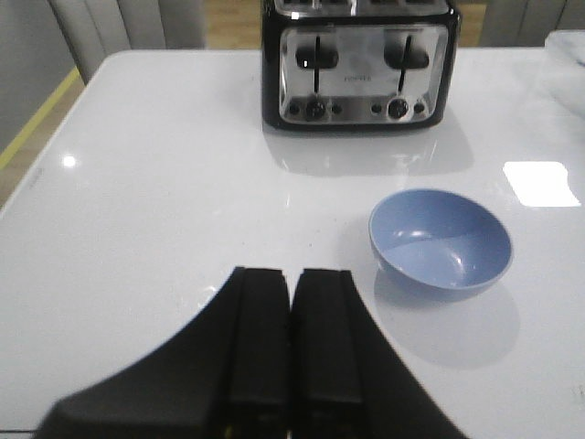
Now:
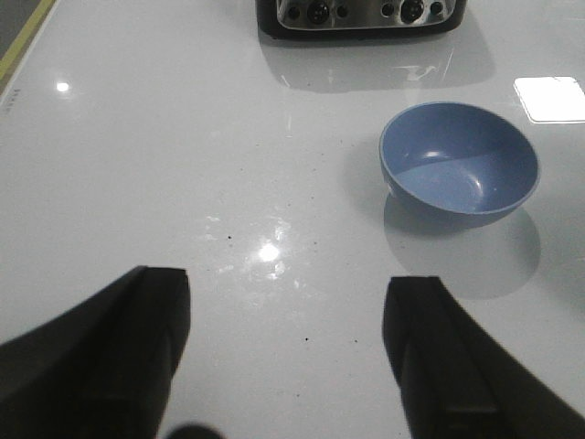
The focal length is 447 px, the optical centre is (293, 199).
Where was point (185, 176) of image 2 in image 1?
[191, 249]
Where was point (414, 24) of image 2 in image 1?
[400, 121]
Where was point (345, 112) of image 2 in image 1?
[339, 195]
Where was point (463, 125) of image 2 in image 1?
[444, 208]
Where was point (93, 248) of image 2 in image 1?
[102, 314]
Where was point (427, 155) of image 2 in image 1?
[412, 234]
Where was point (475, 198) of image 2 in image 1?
[456, 275]
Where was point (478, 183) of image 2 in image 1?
[459, 261]
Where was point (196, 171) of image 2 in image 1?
[202, 244]
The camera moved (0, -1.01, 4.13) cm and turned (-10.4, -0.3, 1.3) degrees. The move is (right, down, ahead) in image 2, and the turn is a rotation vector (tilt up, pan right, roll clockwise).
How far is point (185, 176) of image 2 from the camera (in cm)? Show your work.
Same point in image 1: (191, 249)
Lens distortion: small
Corrected for the turn = (191, 249) rotated by (10.4, 0.3, -1.3) degrees = (194, 170)
Shift in x = 194 - 185 = 9 px, too small to triangulate
Depth: about 45.4 cm
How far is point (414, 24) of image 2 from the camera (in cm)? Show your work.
Same point in image 1: (400, 121)
Lens distortion: small
Corrected for the turn = (400, 121) rotated by (10.4, 0.3, -1.3) degrees = (405, 31)
Shift in x = 405 - 414 = -9 px, too small to triangulate
Depth: about 56.1 cm
